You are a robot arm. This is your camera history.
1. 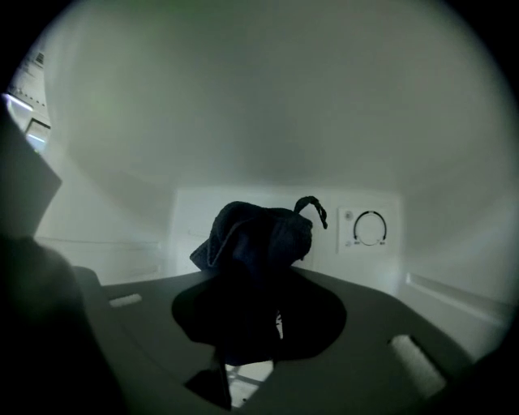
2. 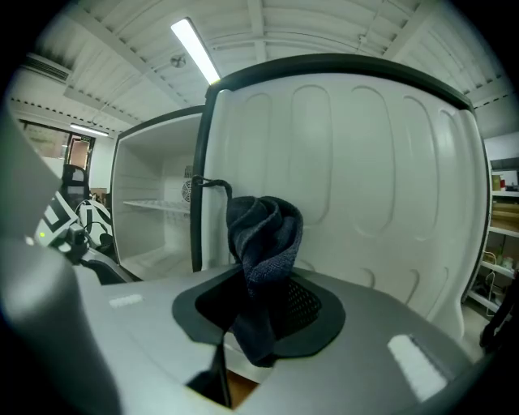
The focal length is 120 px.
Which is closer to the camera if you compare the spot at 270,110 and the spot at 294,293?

spot at 294,293

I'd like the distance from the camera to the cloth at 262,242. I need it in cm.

7.1

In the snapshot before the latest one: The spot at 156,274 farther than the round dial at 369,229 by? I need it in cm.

3.8

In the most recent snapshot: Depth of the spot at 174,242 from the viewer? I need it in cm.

44.7

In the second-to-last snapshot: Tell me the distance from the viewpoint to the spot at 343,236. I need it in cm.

11.6

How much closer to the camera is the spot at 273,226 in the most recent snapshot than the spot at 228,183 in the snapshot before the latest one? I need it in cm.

7.2

